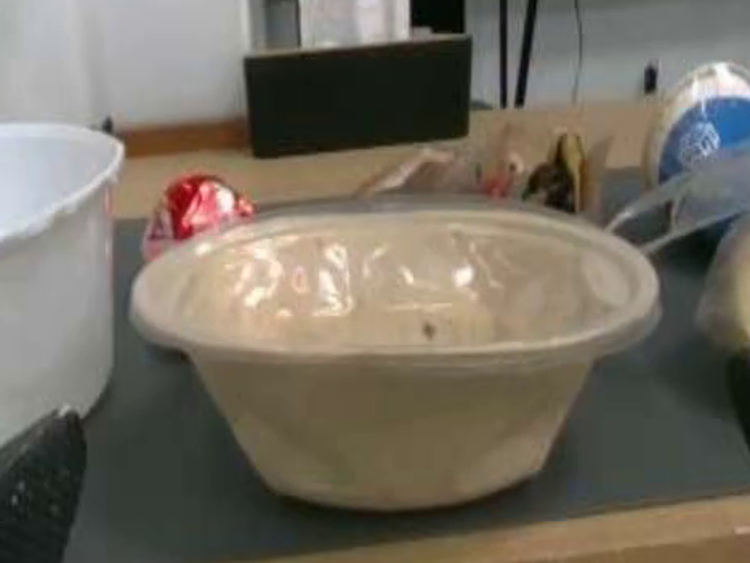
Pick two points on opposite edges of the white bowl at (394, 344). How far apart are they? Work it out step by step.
Physical span ≈ 13.4 cm
Edges: (394, 206), (394, 509)
Span in pixels = 509 - 206 = 303 px
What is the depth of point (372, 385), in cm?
26.3
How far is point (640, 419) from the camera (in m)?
0.349
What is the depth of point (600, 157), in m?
0.581
